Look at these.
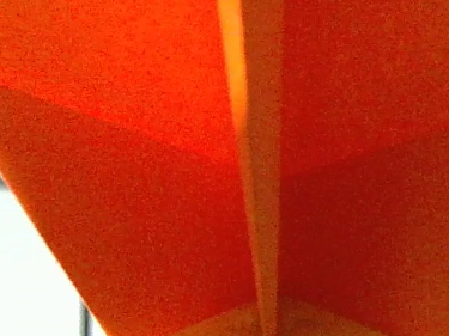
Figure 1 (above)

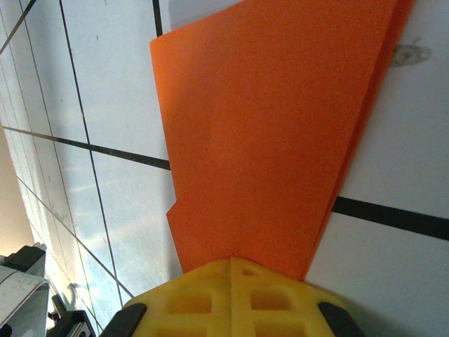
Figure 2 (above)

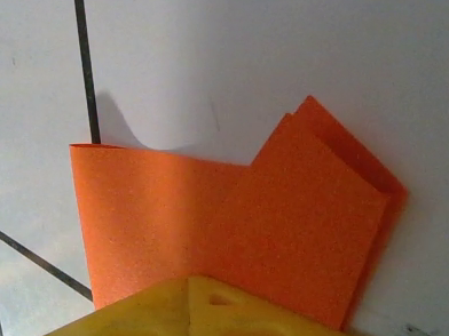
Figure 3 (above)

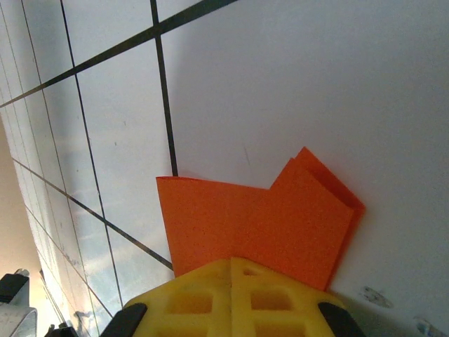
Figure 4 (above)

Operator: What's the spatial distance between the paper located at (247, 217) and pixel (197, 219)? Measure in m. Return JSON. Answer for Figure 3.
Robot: {"result_m": 0.013}
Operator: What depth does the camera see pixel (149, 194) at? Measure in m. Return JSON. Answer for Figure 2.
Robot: {"result_m": 0.130}
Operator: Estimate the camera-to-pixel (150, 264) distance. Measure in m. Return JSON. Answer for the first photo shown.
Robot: {"result_m": 0.076}
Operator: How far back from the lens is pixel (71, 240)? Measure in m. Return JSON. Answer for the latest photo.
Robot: {"result_m": 0.299}
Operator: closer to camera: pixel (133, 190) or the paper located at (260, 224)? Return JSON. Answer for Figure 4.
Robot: {"result": "paper located at (260, 224)"}
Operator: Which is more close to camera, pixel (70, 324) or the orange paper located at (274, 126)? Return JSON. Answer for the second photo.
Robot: {"result": "orange paper located at (274, 126)"}
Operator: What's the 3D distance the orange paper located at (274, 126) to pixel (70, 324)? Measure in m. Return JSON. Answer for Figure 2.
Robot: {"result_m": 0.152}
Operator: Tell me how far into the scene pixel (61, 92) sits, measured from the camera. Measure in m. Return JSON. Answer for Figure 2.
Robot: {"result_m": 0.196}
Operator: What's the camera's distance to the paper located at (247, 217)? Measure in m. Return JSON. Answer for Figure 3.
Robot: {"result_m": 0.079}
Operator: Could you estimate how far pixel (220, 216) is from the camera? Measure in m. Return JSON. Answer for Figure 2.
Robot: {"result_m": 0.092}
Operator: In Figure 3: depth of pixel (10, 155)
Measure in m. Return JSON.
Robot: {"result_m": 0.143}
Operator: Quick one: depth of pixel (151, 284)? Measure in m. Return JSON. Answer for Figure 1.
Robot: {"result_m": 0.079}
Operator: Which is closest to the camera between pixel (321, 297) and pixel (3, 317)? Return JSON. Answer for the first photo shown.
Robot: {"result": "pixel (321, 297)"}
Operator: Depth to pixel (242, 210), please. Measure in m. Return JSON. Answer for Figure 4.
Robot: {"result_m": 0.083}
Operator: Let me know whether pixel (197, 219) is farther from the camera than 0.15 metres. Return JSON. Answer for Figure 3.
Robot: {"result": false}
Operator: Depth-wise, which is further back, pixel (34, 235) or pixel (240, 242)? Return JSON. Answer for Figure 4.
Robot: {"result": "pixel (34, 235)"}
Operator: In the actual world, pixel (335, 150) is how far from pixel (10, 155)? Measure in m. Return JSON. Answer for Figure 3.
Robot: {"result_m": 0.116}
